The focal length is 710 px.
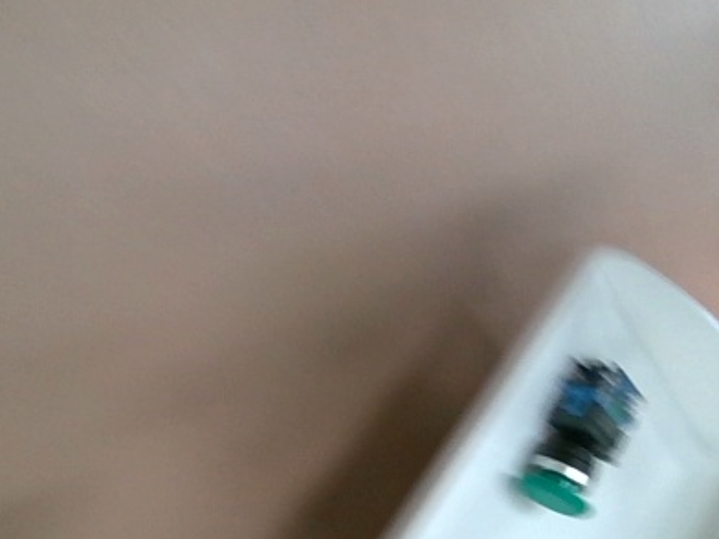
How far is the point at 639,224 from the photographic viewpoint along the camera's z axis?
562 mm

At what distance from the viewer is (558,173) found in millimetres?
494

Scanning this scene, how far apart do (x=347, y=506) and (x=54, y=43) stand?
0.283 meters

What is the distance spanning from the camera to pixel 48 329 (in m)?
0.290

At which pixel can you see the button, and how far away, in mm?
(582, 433), 370 mm

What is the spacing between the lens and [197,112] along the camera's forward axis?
1.061ft

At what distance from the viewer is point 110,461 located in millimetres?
313

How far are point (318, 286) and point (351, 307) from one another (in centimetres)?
2.6

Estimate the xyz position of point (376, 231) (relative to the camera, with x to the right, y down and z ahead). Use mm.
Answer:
(9, -20, 400)

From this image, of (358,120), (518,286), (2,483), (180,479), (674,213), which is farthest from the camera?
(674,213)

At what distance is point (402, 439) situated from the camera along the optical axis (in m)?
0.426

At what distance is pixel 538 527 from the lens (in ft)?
1.260

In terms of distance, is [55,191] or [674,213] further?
[674,213]

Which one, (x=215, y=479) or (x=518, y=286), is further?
(x=518, y=286)

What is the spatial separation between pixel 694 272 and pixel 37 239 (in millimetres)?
537

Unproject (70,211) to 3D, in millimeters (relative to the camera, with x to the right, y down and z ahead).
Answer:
(-121, -24, 291)

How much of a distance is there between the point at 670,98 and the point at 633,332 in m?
0.235

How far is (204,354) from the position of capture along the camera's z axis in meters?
0.338
